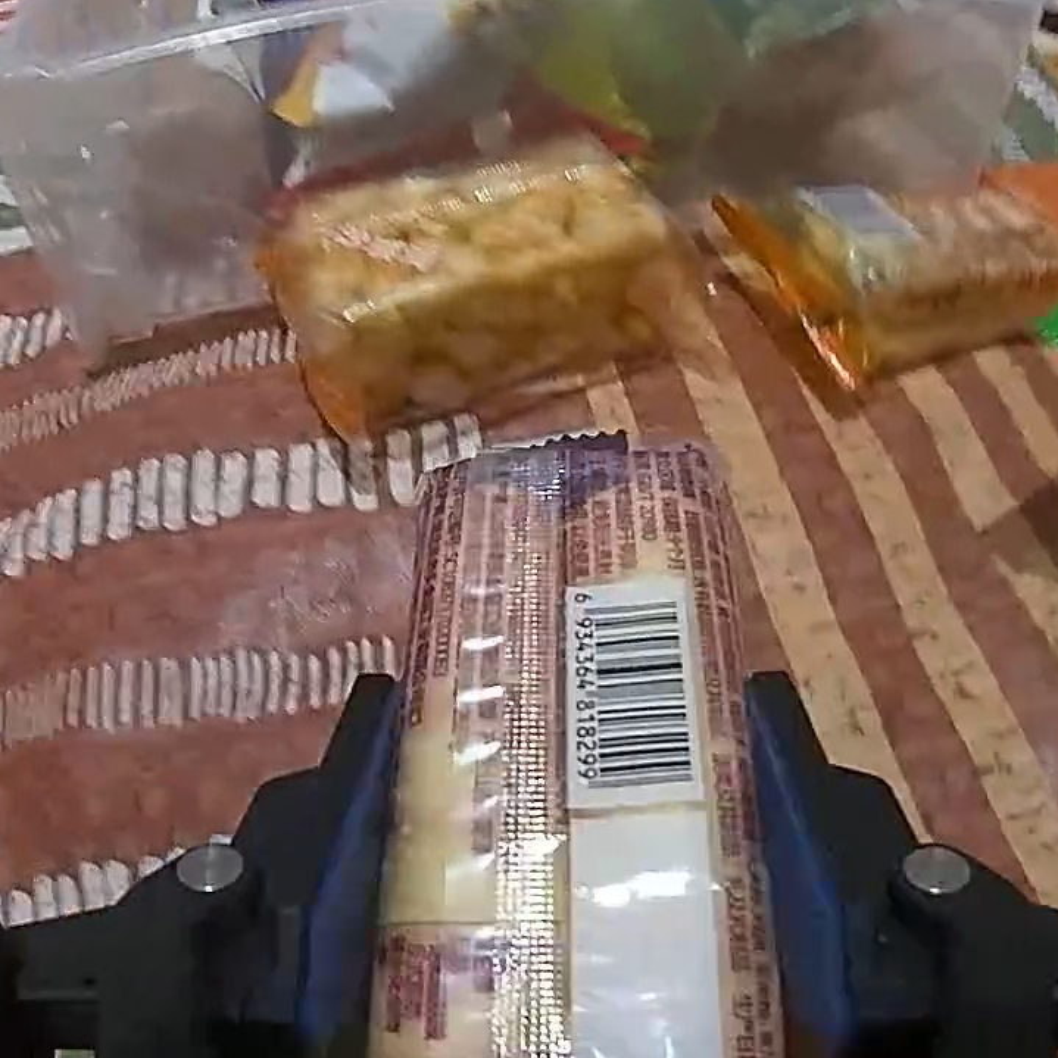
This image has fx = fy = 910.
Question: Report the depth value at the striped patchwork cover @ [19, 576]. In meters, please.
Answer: Around 0.154 m.

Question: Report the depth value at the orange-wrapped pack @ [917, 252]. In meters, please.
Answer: Around 0.181 m.

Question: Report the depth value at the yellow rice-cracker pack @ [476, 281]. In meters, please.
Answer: Around 0.159 m.

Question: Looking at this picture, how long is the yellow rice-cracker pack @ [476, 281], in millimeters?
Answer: Around 75 mm.

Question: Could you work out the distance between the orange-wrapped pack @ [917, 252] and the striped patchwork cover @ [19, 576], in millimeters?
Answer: Around 197 mm.

